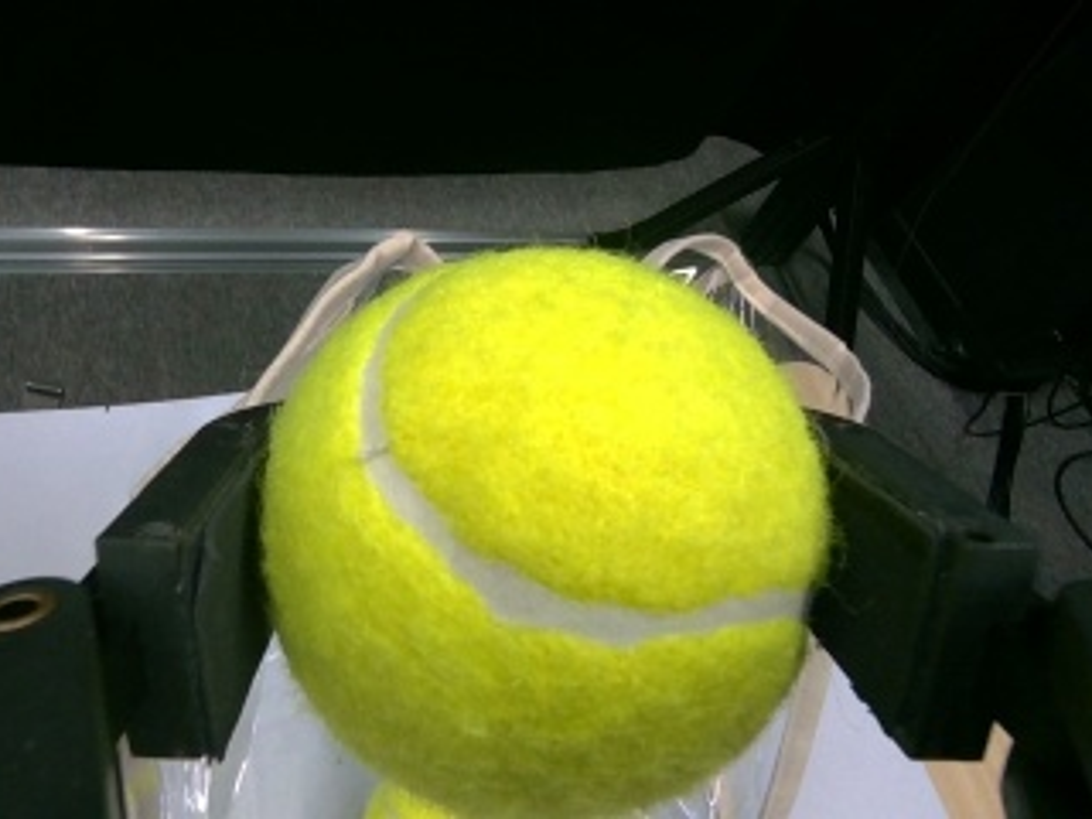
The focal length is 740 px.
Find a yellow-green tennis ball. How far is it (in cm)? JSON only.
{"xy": [544, 499], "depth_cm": 6.6}
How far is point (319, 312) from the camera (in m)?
0.20
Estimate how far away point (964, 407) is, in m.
1.43
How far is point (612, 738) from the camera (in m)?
0.07
